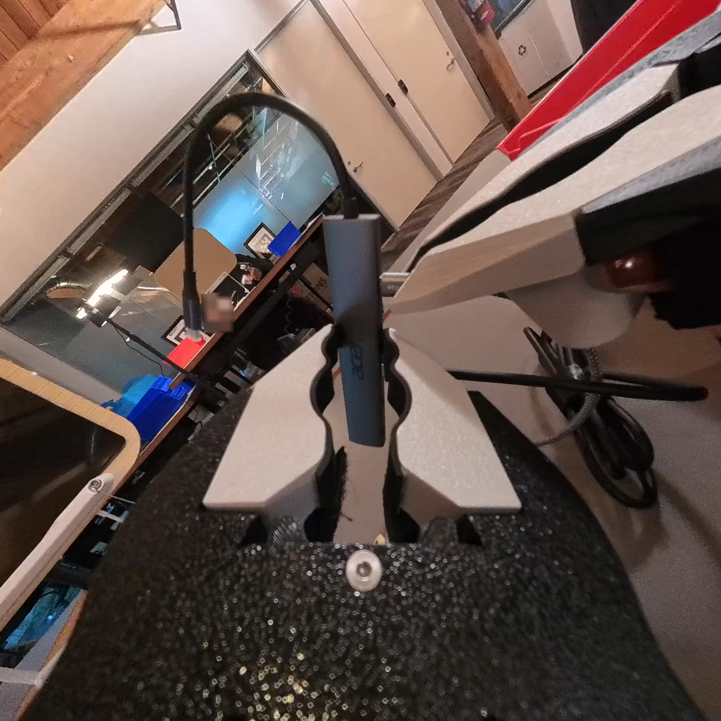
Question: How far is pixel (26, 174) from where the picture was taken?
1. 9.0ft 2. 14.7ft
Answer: 1

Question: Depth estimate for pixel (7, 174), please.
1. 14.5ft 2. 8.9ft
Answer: 2

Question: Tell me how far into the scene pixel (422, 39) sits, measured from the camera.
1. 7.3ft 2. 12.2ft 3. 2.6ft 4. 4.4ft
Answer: 2

